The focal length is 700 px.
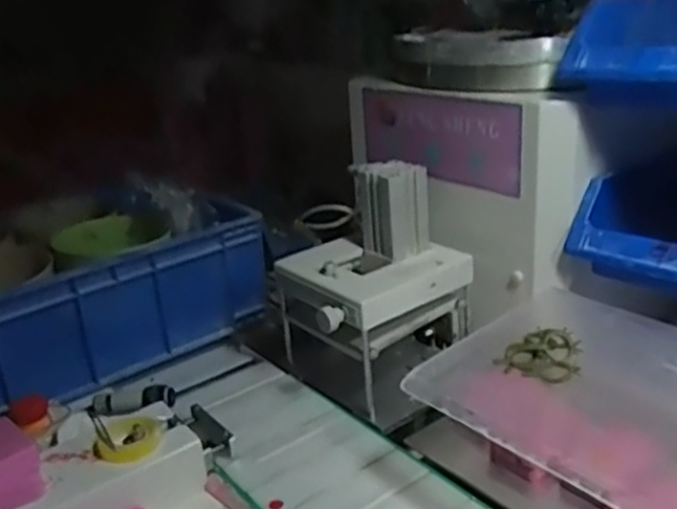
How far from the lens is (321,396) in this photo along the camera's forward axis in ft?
2.006

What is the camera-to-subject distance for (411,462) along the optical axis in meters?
0.523

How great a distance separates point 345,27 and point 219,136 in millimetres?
366

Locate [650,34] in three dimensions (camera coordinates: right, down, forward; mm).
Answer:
(239, -168, 538)

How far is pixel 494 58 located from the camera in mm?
584

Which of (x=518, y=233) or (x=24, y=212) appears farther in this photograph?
(x=24, y=212)

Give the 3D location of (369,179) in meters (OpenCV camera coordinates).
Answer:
(0.027, -0.065, 0.604)

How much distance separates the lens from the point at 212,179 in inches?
52.97

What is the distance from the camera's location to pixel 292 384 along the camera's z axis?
24.74 inches

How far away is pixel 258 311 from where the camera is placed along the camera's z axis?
0.766 m

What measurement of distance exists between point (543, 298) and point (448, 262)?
0.085 m

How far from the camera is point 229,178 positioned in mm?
1358

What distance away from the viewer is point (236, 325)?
0.752 meters

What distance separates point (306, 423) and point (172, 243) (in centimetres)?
22.5

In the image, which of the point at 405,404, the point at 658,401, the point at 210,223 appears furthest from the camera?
the point at 210,223

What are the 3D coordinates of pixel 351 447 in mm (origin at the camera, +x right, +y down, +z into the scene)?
(10, 149, 541)

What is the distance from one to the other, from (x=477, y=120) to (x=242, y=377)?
1.071 ft

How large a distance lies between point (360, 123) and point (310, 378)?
260mm

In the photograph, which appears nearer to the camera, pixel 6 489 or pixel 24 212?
pixel 6 489

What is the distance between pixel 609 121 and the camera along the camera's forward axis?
0.556m

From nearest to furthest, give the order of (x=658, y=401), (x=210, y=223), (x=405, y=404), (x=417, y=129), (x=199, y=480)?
(x=658, y=401) < (x=199, y=480) < (x=405, y=404) < (x=417, y=129) < (x=210, y=223)

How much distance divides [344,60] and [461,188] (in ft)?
1.881

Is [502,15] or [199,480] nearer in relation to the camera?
[199,480]
